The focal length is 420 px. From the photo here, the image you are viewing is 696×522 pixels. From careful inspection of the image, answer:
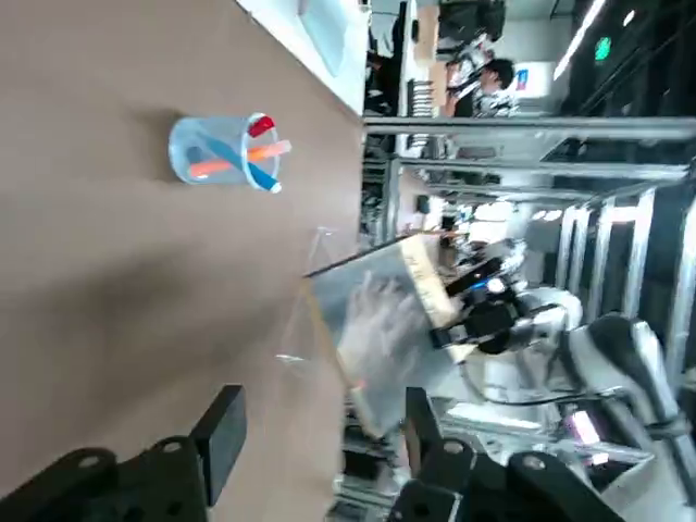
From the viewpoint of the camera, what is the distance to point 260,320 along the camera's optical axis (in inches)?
29.41

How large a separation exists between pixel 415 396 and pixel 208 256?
491mm

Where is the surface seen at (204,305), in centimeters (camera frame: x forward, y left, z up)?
(58.5, 20.1, -5.3)

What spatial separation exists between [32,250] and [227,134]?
0.748 ft

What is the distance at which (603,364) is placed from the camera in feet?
1.888

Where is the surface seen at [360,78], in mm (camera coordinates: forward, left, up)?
(1192, -30, 534)

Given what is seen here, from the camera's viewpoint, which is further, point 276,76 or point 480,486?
point 276,76

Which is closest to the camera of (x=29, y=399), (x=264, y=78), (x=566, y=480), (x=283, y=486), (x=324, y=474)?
(x=566, y=480)

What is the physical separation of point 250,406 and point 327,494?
702 mm

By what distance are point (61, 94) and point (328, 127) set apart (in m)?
0.685

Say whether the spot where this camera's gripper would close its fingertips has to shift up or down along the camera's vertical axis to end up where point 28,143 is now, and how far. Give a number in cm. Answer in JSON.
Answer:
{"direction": "up", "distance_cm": 15.0}

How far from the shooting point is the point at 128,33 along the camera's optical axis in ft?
1.371

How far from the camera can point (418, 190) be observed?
248.0 cm

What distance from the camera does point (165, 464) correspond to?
0.097 m

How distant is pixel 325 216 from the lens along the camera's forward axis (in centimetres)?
102.1

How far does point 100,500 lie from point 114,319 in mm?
388

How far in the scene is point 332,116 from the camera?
39.26 inches

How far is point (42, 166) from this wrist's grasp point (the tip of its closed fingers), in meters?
0.340

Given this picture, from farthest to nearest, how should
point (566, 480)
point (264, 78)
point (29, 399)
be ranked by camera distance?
1. point (264, 78)
2. point (29, 399)
3. point (566, 480)

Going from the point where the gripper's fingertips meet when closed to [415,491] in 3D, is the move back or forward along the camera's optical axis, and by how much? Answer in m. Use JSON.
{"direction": "back", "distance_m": 0.074}

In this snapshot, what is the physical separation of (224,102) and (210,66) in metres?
0.050

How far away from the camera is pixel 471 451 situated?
102 millimetres

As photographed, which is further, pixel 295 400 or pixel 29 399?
pixel 295 400

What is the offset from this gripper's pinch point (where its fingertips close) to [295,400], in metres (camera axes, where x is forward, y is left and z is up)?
(0.789, 0.115, -0.249)

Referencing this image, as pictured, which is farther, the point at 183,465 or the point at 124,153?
the point at 124,153

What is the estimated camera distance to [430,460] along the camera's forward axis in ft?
0.331

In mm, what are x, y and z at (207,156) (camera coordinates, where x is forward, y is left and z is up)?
(506, 172, 134)
